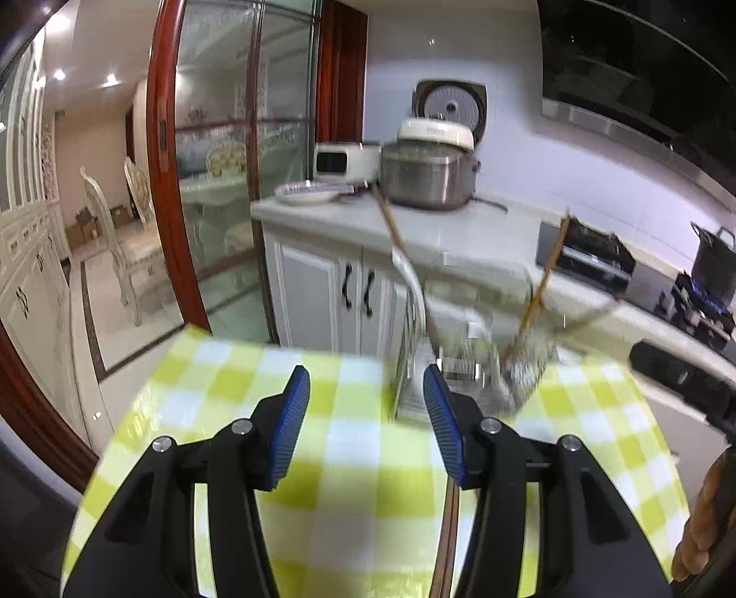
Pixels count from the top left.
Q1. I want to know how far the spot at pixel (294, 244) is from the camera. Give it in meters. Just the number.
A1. 0.767

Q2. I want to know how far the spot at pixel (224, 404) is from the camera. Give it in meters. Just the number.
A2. 0.304

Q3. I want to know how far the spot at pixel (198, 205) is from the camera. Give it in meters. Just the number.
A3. 0.752

